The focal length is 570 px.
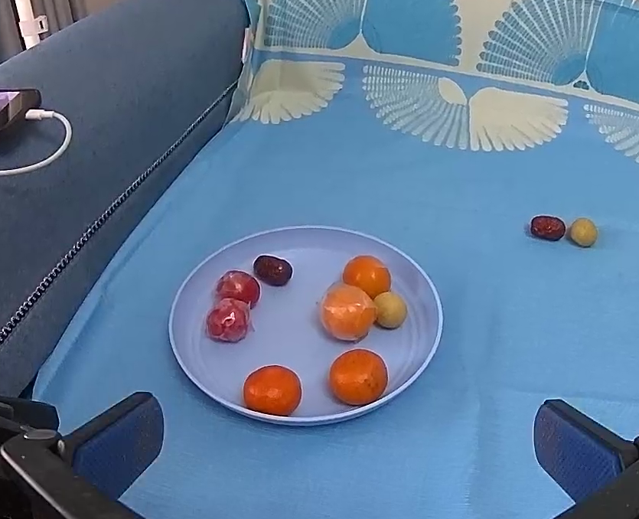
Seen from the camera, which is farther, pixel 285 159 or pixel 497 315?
pixel 285 159

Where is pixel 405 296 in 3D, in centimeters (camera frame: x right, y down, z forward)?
(6.7, 2.9, 44.4)

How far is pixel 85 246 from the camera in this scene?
0.463 metres

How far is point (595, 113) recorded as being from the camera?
0.681 metres

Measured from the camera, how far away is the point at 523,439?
1.140ft

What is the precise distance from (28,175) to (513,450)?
0.400 meters

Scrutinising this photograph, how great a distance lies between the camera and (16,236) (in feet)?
1.268

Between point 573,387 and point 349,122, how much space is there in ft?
1.430

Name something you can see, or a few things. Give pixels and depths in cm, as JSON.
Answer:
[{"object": "wrapped orange fruit", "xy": [347, 311], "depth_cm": 40.7}, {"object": "small green fruit", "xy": [391, 308], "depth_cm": 42.0}, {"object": "pale blue plate", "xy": [194, 357], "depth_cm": 40.7}, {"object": "dark date", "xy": [273, 269], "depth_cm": 46.3}]

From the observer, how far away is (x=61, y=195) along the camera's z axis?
0.434 m

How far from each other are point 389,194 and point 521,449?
0.308m

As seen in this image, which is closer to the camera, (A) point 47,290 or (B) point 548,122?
(A) point 47,290

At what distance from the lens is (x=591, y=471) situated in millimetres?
98

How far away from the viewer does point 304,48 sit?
2.462ft

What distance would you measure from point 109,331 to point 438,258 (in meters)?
0.285

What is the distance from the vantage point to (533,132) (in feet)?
2.167

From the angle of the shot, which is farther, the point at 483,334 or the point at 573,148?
the point at 573,148

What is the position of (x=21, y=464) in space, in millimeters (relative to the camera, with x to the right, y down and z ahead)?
(-46, 31, 76)
